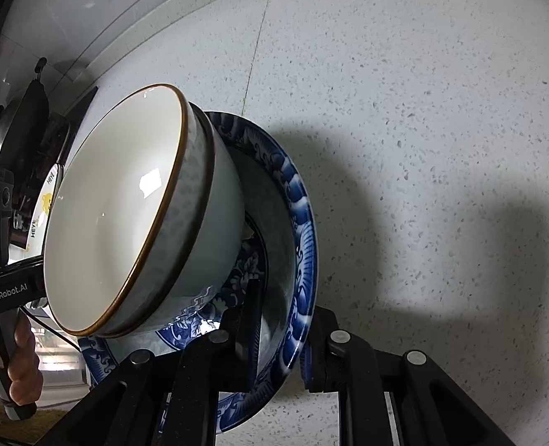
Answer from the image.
Q: what is distance of pixel [308, 128] to the camera
Give it in centimetres. Answer in a sentence.
A: I'd estimate 15 cm.
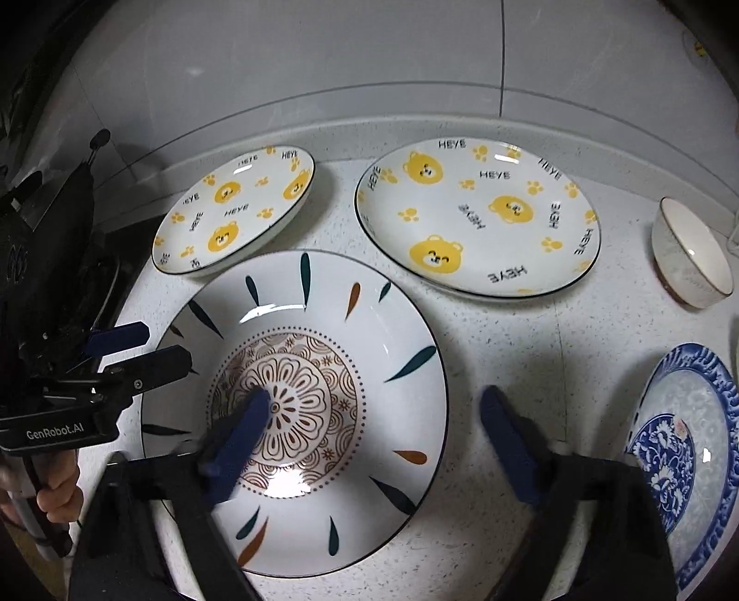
Q: what is distance of pixel [222, 477] to the camera
Give it in centimetres. Answer in a sentence.
A: I'd estimate 7 cm.
